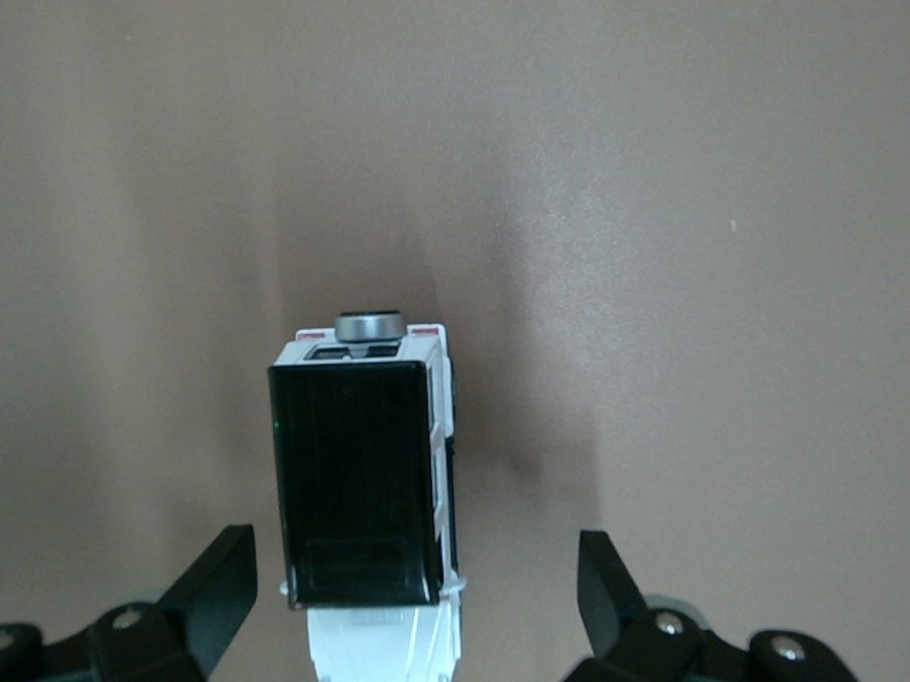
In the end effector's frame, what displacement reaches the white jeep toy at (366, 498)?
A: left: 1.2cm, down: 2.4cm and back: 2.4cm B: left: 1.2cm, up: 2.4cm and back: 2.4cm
B
